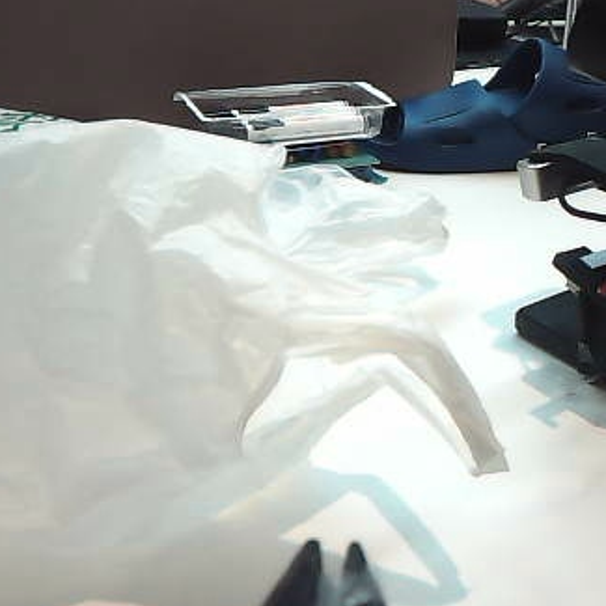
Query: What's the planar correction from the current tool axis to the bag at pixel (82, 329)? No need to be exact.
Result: 11 cm left; 10 cm down.
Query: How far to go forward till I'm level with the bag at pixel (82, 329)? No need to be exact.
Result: Approx. 19 cm.
